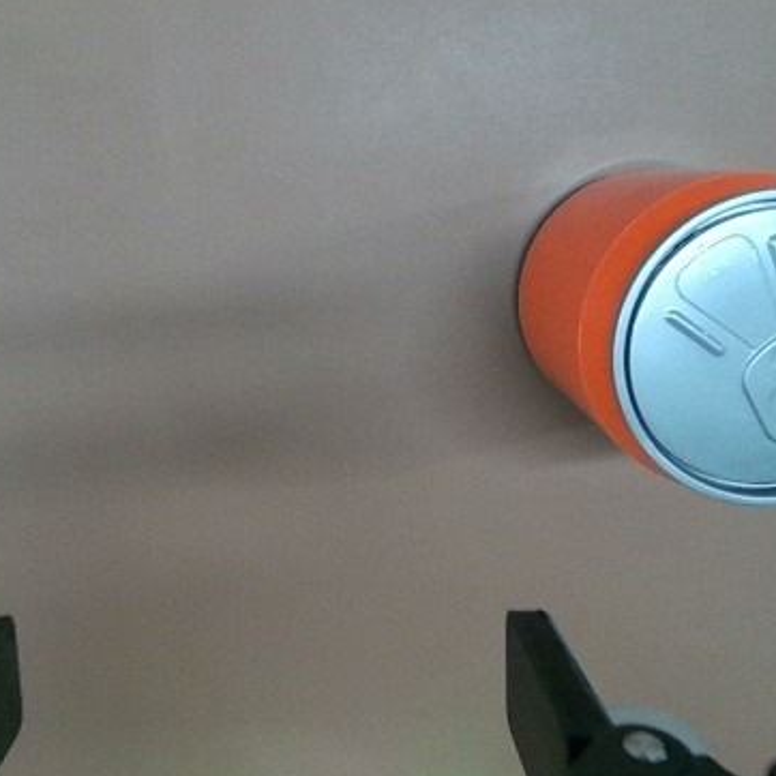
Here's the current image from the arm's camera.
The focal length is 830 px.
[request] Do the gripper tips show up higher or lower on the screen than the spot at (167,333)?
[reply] lower
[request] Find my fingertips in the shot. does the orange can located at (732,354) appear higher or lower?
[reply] higher
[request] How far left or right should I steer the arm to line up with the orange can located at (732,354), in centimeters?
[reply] right 22.3 cm
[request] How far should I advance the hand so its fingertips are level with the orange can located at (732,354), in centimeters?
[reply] 25.6 cm
